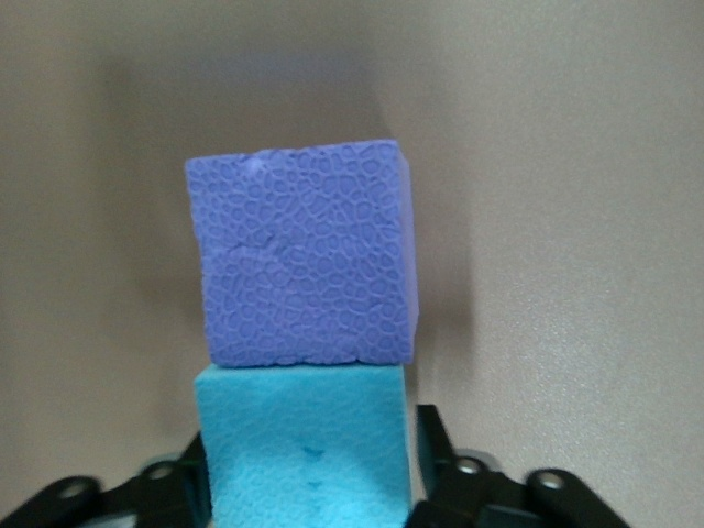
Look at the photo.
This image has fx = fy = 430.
To aim the arm at the purple block at [304, 231], jog it 0 inches left and 3 inches up.
The light blue block at [306, 448] is located 2 inches from the end effector's fingertips.
From the look of it, the purple block at [304, 231] is 4 inches from the camera.
